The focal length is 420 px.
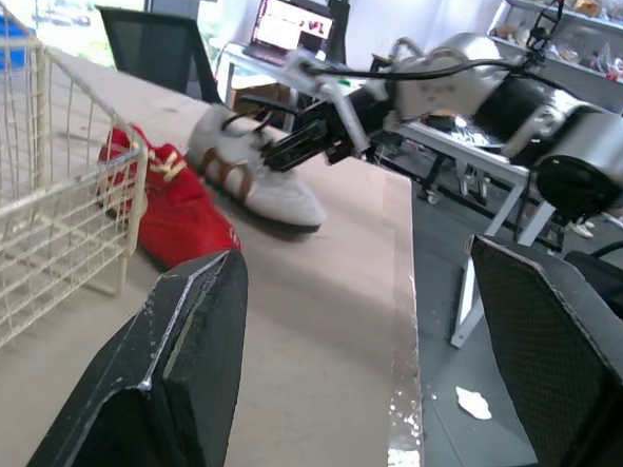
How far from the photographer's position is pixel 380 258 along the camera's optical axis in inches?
17.02

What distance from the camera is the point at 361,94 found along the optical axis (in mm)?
383

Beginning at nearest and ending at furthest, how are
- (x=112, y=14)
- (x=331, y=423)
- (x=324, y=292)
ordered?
(x=331, y=423) < (x=324, y=292) < (x=112, y=14)

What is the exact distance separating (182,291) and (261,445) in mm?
181

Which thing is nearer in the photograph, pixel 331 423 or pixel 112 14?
pixel 331 423

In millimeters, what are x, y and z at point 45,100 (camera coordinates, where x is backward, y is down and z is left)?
(-251, -81, 162)

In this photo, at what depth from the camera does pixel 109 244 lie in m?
0.268

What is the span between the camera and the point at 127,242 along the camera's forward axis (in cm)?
26.8

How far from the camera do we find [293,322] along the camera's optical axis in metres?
0.313

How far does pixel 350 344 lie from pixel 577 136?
239mm

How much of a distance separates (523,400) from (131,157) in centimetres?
22.0

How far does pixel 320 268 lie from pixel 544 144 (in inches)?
8.51

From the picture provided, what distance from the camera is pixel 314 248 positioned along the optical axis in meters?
0.411

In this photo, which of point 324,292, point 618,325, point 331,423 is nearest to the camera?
point 618,325

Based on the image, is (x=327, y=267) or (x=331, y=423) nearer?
(x=331, y=423)

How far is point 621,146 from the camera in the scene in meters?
0.302

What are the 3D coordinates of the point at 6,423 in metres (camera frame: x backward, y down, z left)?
(-0.191, 0.088, 0.140)

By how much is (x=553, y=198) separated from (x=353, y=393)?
0.755 feet

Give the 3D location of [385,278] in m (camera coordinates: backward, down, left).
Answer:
(-0.403, 0.044, -0.072)

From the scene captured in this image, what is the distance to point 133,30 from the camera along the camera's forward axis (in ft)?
3.037

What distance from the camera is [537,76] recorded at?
13.02 inches

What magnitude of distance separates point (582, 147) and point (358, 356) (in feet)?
0.766

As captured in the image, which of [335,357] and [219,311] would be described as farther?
[335,357]
